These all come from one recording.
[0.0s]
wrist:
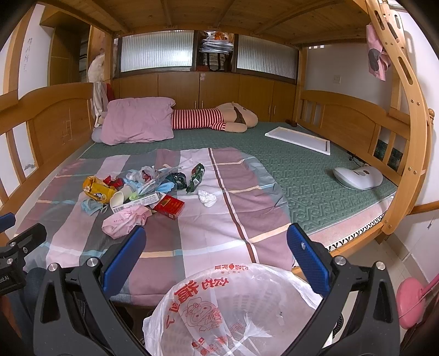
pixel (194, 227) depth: 41.4cm.
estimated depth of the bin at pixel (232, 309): 27.2cm.
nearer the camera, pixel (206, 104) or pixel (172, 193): Pixel (172, 193).
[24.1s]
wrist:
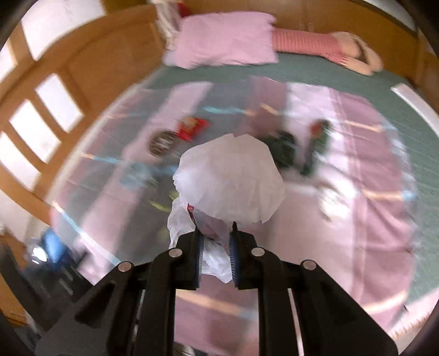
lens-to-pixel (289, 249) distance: 21.0cm.
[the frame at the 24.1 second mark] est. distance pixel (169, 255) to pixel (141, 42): 99.6cm.
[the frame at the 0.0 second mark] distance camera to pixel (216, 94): 145.8cm.
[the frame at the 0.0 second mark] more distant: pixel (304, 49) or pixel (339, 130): Pixel (304, 49).
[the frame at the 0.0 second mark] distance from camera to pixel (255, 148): 93.4cm.
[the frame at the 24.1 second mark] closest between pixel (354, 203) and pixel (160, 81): Pixel (354, 203).
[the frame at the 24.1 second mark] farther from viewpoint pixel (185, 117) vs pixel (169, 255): Pixel (185, 117).
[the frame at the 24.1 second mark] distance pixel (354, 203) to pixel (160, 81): 83.4cm.
